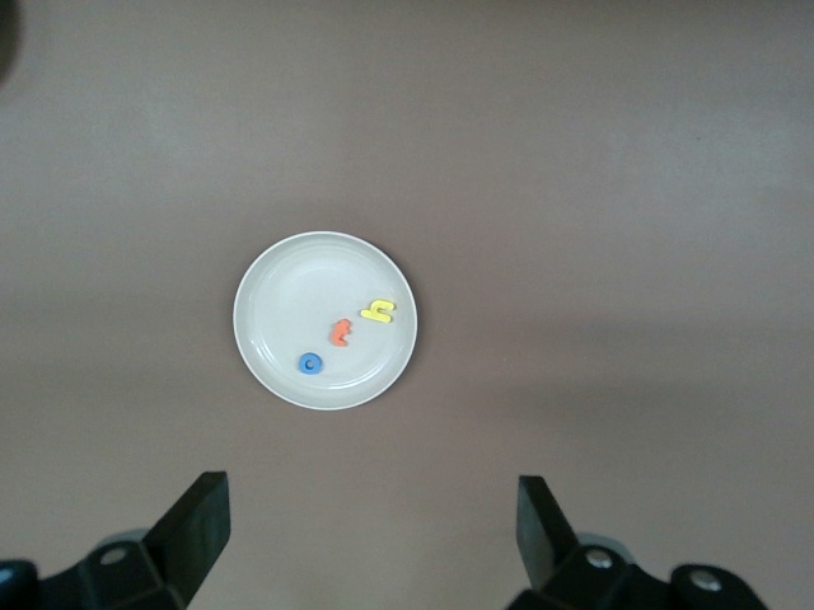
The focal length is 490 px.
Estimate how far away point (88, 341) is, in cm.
56.1
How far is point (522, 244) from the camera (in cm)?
54.3
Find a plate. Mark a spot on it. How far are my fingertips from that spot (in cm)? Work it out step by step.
Where the fingertips would meet: at (377, 486), depth ~ 16.4 cm
Plate: at (326, 317), depth ~ 55.3 cm
Ahead = object depth - fingertip depth = 55.3 - 16.4 = 38.9 cm
Right of the fingertips ~ -8.3 cm
Down from the fingertips ~ -4.9 cm
Distance = sqrt(ahead**2 + right**2 + down**2) = sqrt(38.9**2 + (-8.3)**2 + (-4.9)**2) = 40.1 cm
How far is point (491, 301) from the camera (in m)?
0.555
